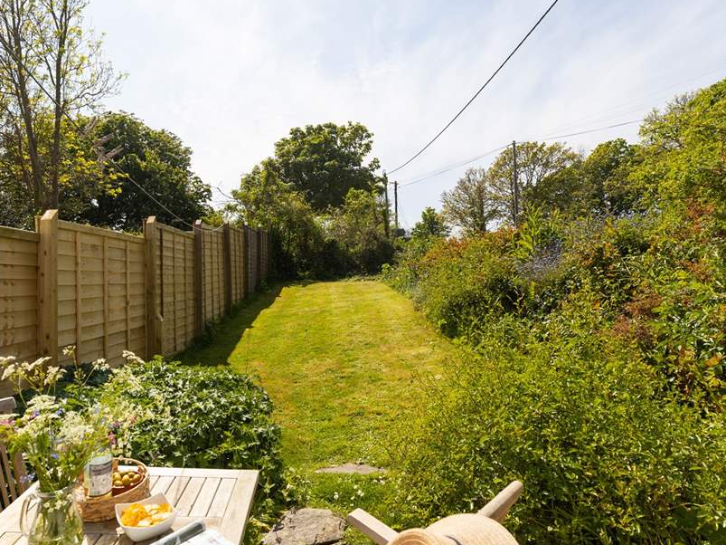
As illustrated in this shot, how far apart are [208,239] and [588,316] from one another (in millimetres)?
7441

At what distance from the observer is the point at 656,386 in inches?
90.6

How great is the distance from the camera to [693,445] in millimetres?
1729

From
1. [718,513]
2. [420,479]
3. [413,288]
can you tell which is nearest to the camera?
[718,513]

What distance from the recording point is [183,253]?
7353 millimetres

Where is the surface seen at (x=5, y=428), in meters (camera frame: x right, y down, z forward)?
(-1.06, 0.46, 1.32)

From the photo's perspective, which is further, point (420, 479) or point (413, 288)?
point (413, 288)

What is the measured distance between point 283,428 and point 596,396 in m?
3.17

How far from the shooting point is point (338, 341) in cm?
769

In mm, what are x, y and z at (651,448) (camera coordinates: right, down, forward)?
(1138, 692, 1771)

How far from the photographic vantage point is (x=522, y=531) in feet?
6.49

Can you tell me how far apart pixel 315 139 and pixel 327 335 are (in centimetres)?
2333

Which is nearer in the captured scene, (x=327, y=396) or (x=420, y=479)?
(x=420, y=479)

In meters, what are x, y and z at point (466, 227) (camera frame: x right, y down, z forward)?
(5.92, -2.56, 25.27)

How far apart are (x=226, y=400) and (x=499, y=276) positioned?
15.2ft

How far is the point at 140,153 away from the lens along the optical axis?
23281 mm

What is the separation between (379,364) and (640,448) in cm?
474

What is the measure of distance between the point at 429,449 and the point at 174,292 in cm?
552

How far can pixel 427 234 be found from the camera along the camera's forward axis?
2148cm

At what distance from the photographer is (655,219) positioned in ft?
18.1

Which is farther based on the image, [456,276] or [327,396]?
[456,276]

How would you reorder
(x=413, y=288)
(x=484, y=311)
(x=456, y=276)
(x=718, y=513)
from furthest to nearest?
(x=413, y=288)
(x=456, y=276)
(x=484, y=311)
(x=718, y=513)

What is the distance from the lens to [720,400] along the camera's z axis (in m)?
2.09
